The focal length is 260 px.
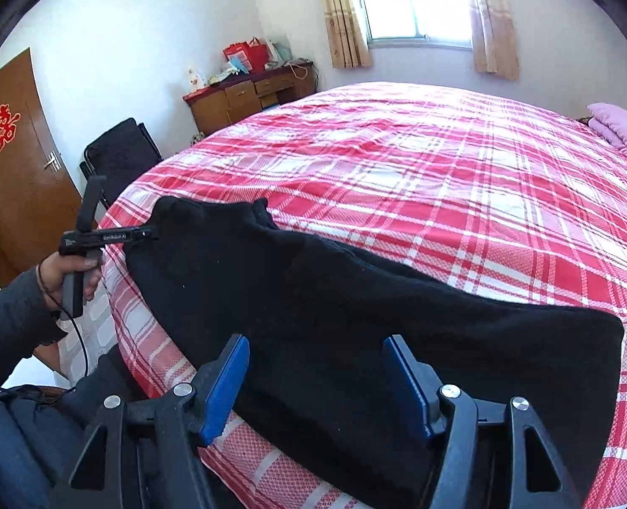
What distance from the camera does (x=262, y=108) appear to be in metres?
1.932

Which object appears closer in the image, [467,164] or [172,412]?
[172,412]

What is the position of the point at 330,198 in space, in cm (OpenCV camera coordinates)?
(1.9, -6.5, 29.3)

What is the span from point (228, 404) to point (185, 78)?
8.236 ft

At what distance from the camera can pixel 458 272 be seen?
0.175 m

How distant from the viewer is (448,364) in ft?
0.406

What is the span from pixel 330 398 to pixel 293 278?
0.328 feet

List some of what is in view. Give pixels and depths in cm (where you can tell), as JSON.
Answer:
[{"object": "pants", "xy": [333, 287], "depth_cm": 18.4}, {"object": "brown door", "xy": [13, 169]}, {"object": "black chair", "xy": [118, 157], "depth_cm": 141.3}, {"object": "wooden dresser", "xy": [249, 93], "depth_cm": 168.1}]

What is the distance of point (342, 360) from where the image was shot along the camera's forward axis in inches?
5.77

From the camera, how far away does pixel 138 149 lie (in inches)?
59.94

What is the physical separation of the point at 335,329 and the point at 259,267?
9.3cm

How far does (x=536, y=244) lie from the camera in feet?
0.575

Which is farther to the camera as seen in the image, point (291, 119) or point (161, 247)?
point (291, 119)

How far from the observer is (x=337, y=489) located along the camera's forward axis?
0.096 meters

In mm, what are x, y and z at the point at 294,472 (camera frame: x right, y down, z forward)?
(-11, 125, 109)

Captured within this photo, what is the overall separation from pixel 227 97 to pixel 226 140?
4.420 feet

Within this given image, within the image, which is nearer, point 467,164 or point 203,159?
point 467,164

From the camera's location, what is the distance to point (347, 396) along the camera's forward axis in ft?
0.422
